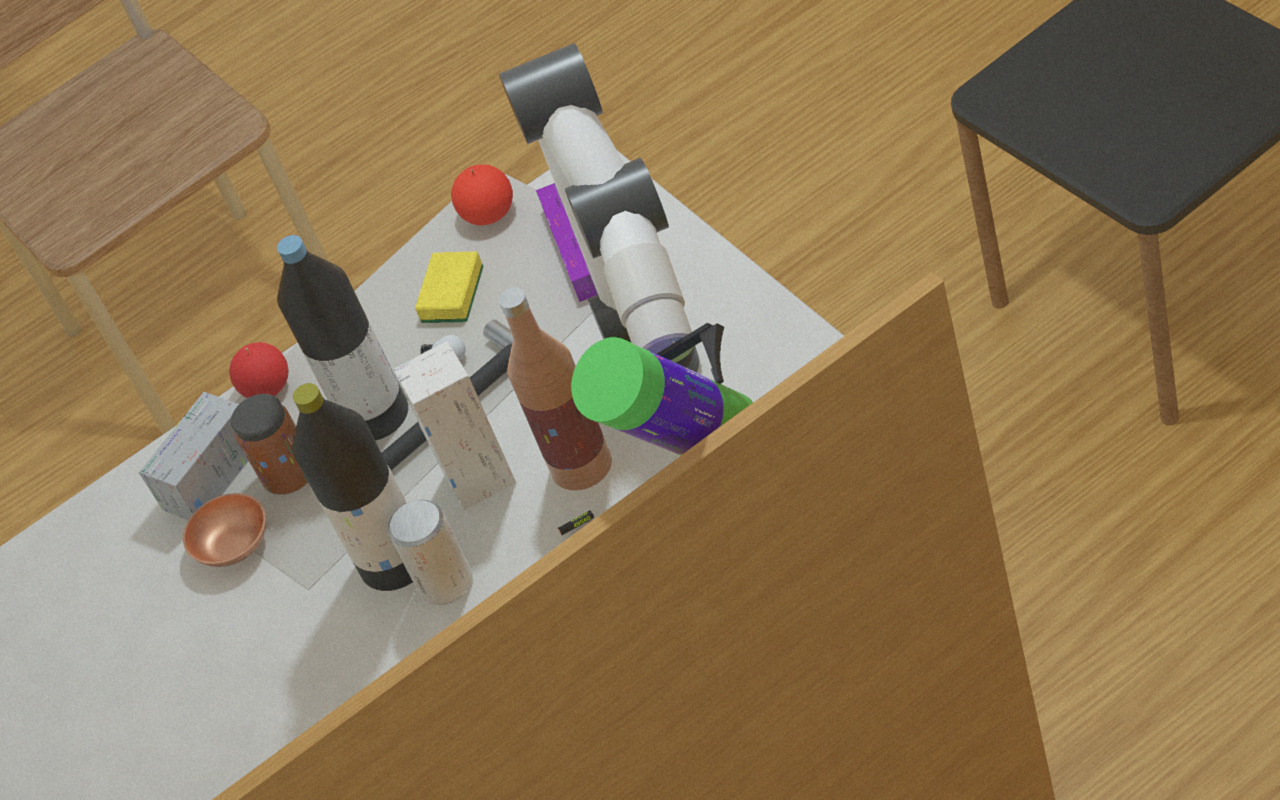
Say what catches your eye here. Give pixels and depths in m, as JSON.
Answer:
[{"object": "bowl", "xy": [225, 530], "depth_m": 2.956}, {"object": "can", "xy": [430, 552], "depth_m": 2.732}]

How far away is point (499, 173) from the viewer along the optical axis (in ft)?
10.382

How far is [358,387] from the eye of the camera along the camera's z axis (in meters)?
2.925

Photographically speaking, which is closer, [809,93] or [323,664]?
[323,664]

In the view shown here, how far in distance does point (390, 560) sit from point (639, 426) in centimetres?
45.6

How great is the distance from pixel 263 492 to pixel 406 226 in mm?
1546

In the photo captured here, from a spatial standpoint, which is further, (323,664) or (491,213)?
(491,213)

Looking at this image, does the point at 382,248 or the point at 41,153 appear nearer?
the point at 41,153

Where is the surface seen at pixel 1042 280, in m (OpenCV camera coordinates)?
(0.666, -0.198, 4.014)

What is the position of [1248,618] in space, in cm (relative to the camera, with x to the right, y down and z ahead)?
(87.9, 31.6, 350.4)

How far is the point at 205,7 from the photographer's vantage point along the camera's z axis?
505.0 cm

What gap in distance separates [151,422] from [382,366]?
4.828ft

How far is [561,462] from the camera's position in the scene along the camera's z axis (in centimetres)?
283.1

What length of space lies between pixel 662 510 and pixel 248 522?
0.661 meters

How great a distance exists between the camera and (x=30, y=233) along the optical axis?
3991 mm

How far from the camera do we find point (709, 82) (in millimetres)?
4525

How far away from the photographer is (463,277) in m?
3.103

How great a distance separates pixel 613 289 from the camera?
8.702ft
